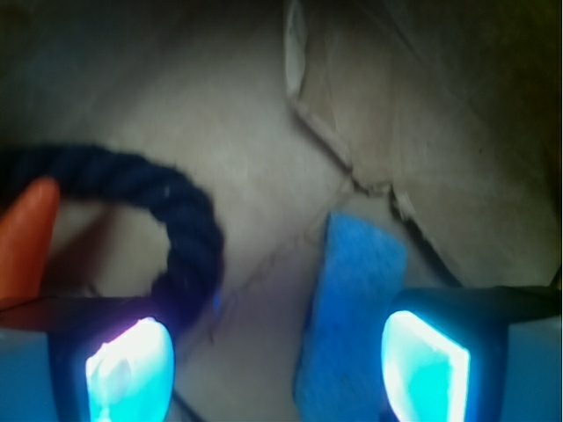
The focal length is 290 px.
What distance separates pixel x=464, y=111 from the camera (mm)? It's 108 mm away.
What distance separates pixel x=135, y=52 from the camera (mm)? It's 96 mm away.
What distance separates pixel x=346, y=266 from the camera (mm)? It's 89 mm away.
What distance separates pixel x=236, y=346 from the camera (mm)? It's 106 mm away.
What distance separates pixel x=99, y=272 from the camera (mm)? It's 104 mm away.
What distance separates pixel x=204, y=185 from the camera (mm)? It's 106 mm away.
